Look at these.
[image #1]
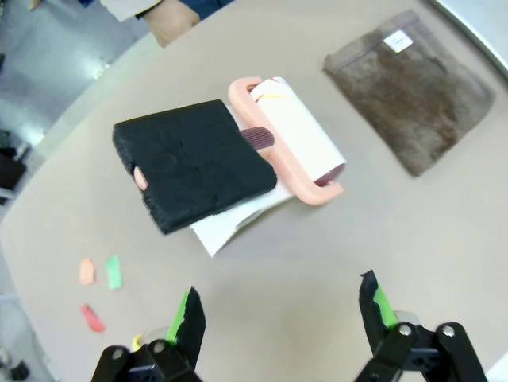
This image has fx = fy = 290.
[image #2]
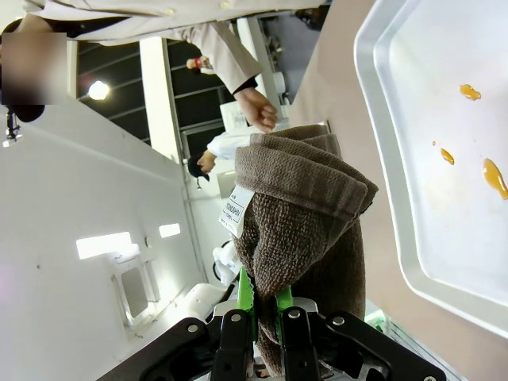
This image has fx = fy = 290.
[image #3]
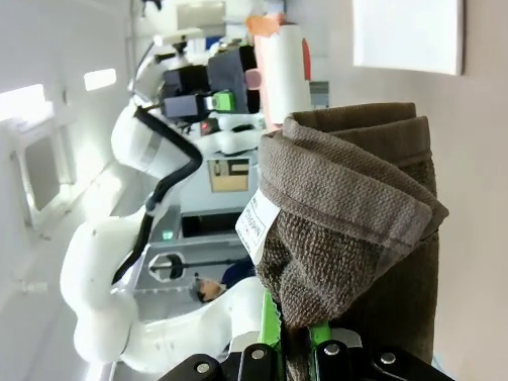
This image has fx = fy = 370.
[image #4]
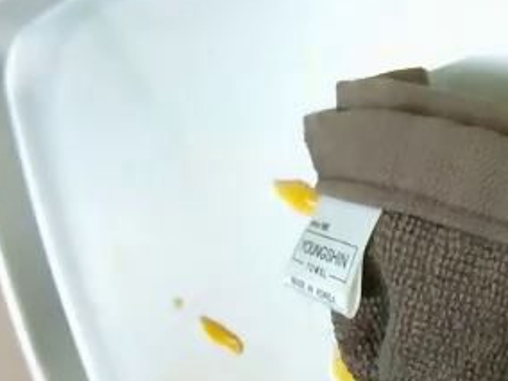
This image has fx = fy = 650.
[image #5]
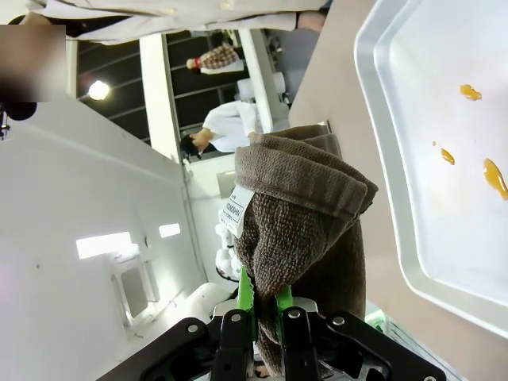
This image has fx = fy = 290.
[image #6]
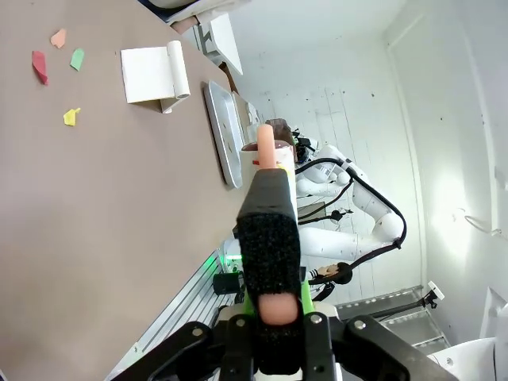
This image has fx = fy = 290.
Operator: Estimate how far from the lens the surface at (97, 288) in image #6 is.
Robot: 29.4 centimeters
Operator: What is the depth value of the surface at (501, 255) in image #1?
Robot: 23.8 centimeters
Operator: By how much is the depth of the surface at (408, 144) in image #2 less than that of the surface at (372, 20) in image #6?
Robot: 260.8 centimeters
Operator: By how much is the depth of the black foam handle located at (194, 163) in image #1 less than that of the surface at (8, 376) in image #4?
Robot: 22.8 centimeters
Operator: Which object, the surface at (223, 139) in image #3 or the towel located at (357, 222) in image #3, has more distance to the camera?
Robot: The surface at (223, 139) in image #3
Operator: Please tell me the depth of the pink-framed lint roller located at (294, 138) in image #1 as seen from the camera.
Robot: 23.3 centimeters
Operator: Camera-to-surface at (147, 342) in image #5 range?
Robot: 274.0 centimeters
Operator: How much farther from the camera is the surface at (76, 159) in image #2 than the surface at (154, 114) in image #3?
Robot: 175.5 centimeters
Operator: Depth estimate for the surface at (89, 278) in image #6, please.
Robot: 28.5 centimeters
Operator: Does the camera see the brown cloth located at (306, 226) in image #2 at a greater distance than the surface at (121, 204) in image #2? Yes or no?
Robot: No
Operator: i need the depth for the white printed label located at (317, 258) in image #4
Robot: 12.6 centimeters
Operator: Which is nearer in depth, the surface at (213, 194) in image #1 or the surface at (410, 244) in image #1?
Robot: The surface at (213, 194) in image #1
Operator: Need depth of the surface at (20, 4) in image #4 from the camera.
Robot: 31.1 centimeters
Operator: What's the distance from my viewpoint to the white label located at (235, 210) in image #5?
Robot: 12.8 centimeters
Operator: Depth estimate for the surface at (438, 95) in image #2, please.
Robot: 24.7 centimeters
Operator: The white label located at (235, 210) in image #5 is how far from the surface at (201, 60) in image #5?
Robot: 472.8 centimeters
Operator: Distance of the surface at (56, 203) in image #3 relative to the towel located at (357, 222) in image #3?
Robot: 311.0 centimeters
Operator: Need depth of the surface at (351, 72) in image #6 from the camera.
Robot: 353.7 centimeters
